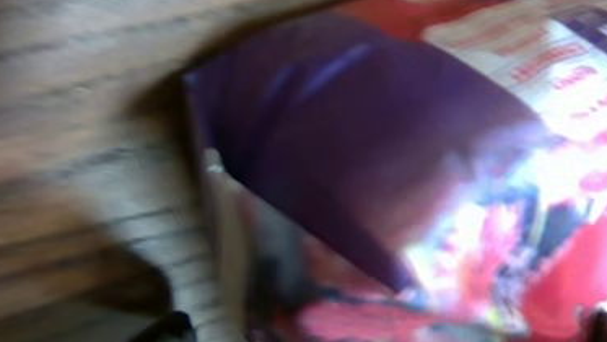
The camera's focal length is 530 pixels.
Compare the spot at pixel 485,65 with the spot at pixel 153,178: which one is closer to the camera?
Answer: spot at pixel 485,65
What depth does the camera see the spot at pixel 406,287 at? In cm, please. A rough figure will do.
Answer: 6
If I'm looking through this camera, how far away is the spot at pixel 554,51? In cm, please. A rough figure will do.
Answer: 7
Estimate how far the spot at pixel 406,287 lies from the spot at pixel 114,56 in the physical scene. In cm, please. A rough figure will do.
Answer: 5
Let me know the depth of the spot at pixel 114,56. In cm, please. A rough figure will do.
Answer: 8
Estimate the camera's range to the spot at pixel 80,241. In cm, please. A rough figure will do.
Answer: 9
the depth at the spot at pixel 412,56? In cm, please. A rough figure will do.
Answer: 7
